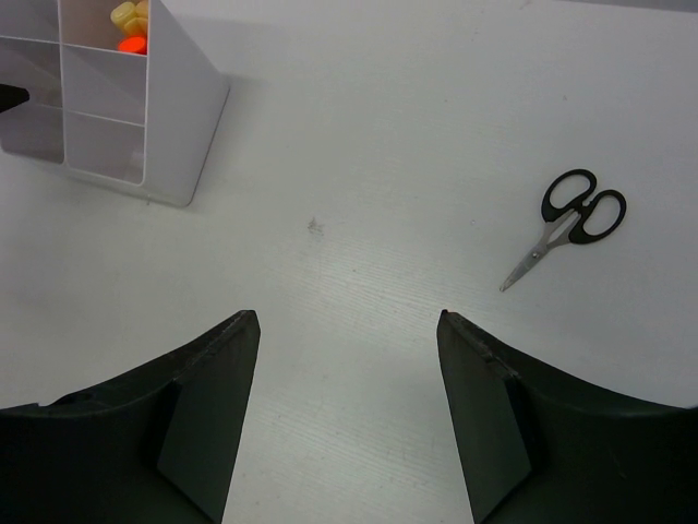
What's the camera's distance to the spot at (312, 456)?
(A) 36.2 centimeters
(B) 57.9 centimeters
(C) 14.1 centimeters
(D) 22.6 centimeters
(A) 36.2 centimeters
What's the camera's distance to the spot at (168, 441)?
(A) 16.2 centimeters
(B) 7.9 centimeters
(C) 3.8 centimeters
(B) 7.9 centimeters
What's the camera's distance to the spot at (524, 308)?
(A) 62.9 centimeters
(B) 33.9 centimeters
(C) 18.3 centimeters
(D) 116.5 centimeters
(B) 33.9 centimeters
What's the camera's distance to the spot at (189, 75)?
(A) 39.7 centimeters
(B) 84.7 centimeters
(A) 39.7 centimeters
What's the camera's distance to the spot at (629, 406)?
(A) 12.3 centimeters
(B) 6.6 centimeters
(B) 6.6 centimeters
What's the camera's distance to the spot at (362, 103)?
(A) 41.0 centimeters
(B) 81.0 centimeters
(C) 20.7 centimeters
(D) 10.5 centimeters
(A) 41.0 centimeters
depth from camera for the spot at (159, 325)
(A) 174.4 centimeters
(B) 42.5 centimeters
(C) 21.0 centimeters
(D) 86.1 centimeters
(B) 42.5 centimeters
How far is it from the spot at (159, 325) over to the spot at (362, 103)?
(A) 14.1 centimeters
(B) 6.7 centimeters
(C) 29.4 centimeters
(C) 29.4 centimeters
